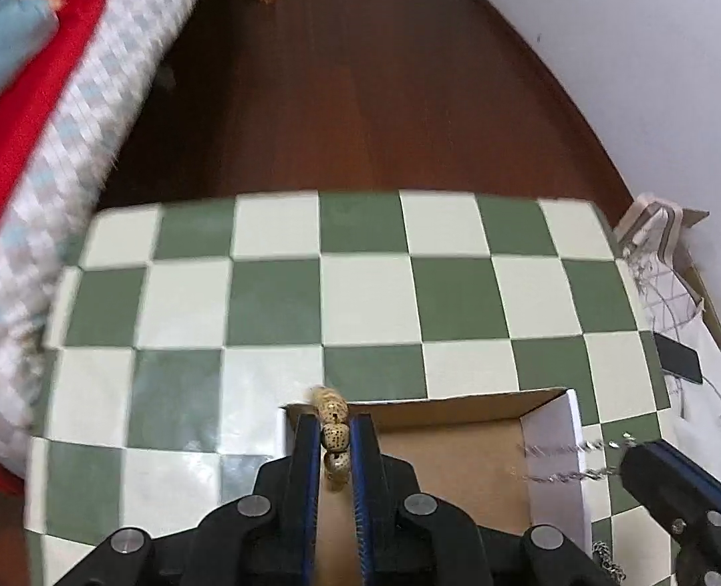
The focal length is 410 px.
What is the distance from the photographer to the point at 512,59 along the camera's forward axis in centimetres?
141.4

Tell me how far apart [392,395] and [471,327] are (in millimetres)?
87

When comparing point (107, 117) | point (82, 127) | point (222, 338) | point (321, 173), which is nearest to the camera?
point (222, 338)

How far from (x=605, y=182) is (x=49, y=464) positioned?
1.38 m

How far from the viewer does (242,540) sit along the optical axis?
0.06 metres

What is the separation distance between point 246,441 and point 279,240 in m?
0.17

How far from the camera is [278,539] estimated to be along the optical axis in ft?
0.22

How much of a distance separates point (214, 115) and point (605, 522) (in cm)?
126.3

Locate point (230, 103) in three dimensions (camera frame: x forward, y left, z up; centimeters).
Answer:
(111.4, 38.7, 58.4)

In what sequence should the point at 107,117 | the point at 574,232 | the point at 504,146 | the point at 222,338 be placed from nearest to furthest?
the point at 222,338, the point at 574,232, the point at 107,117, the point at 504,146

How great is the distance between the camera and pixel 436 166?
103.1cm

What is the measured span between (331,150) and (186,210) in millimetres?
744

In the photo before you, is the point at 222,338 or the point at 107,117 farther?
the point at 107,117

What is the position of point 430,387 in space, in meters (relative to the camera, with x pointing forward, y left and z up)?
(0.293, -0.052, -0.069)

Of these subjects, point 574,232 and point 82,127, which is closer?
point 574,232

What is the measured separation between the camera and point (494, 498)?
0.26 m

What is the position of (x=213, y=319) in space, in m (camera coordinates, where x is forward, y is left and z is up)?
(0.305, 0.114, -0.020)

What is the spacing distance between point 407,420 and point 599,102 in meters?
1.27

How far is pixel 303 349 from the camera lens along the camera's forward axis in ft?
0.98

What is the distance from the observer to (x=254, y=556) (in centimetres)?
6.4

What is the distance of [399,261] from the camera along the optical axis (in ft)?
1.13

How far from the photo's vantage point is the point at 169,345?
29.1 cm

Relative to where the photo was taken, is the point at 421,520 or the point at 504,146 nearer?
the point at 421,520
